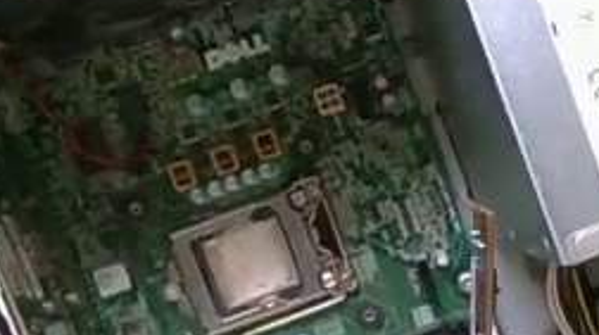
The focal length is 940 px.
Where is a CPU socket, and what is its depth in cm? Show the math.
Location: (265, 264)
Edges: (185, 294), (335, 234)
Size in pixels = sqrt((335 - 185)^2 + (294 - 234)^2) = 162 px
Actual size ≈ 6.6 cm
Depth = focal length * actual size / size in pixels = 940 * 6.6 / 162 = 38.3 cm
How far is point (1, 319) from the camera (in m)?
0.318
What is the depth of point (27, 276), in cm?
33.3
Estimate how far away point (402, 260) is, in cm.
39.4
